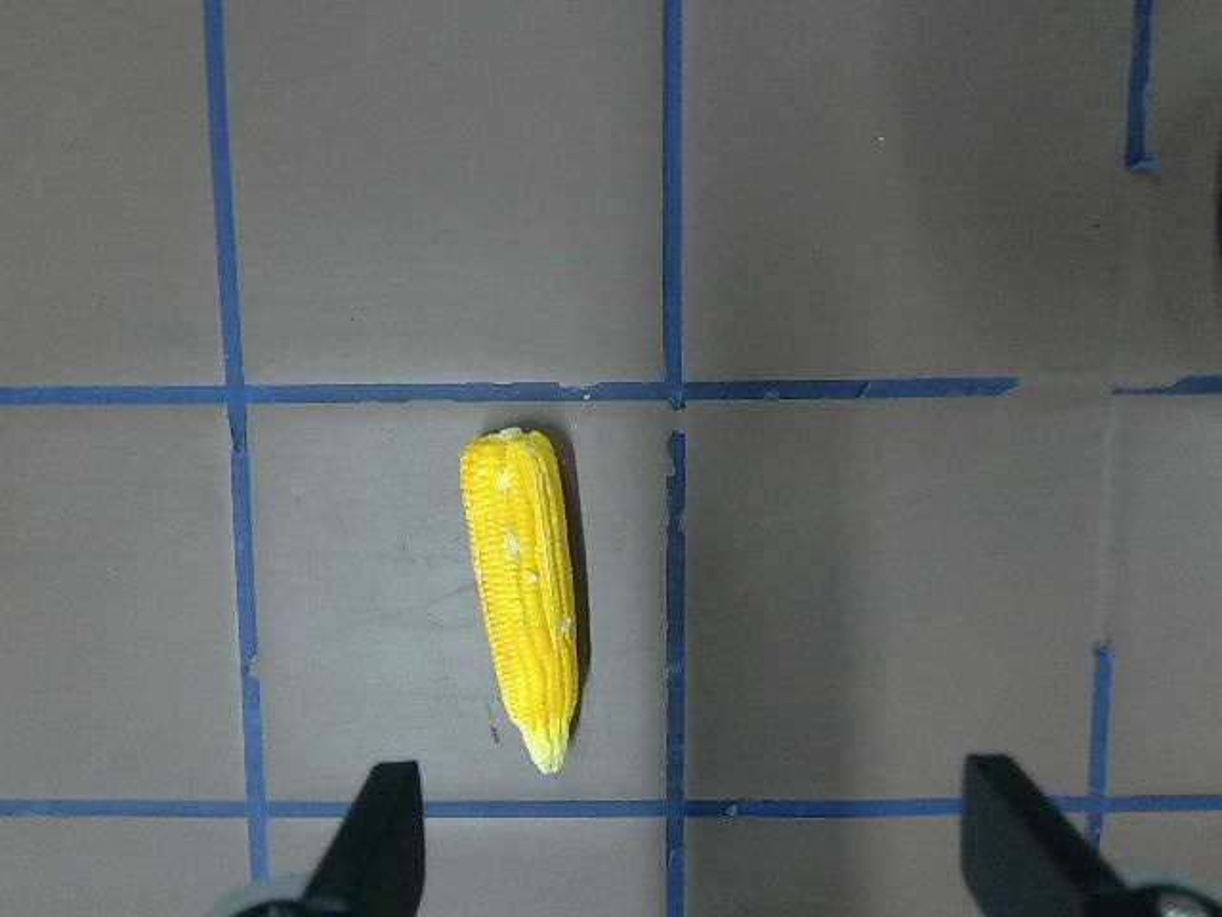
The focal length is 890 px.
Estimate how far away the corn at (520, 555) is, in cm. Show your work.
Actual size ≈ 18.6 cm
Edge pixels: (503, 431), (551, 772)
Apparent size = √((551 - 503)² + (772 - 431)²) = 344 px
Depth = focal length · actual size / apparent size = 890 · 18.6 / 344 = 48.1 cm
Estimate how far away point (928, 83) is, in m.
0.46
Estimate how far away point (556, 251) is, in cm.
47.4
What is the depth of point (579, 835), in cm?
51.3
